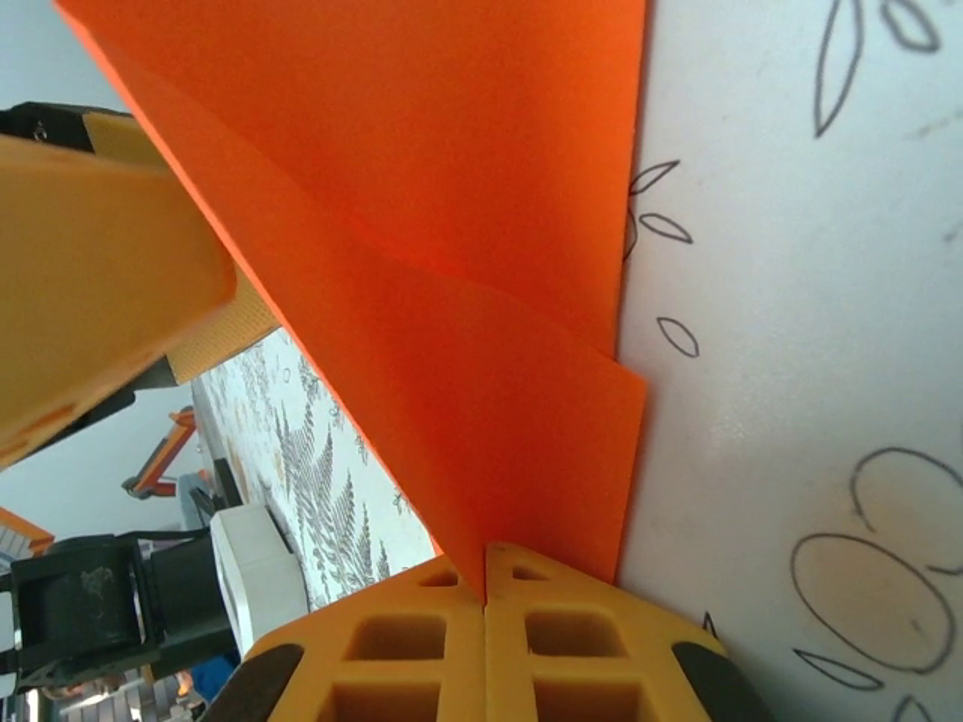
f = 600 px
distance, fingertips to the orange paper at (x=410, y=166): 6 centimetres
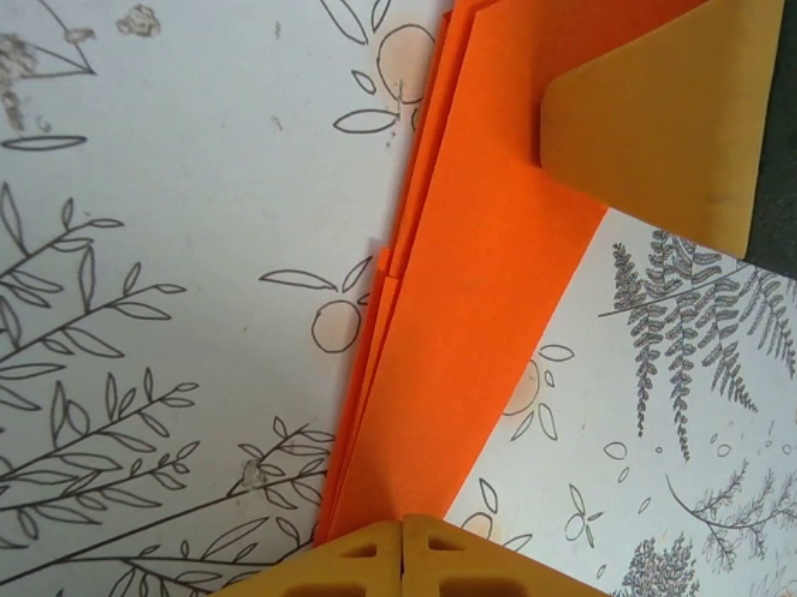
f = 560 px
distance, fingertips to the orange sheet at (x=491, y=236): 6 centimetres
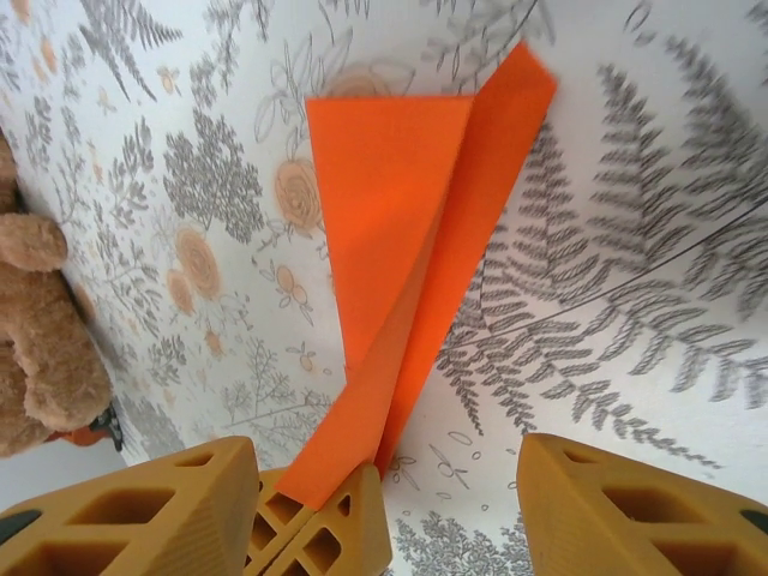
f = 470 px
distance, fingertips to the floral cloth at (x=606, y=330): 7 centimetres
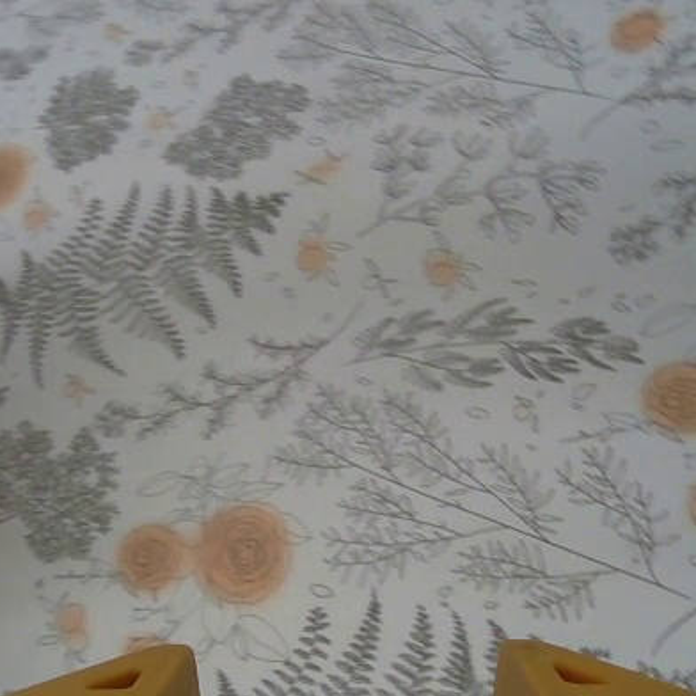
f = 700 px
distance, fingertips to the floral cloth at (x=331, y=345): 21 centimetres
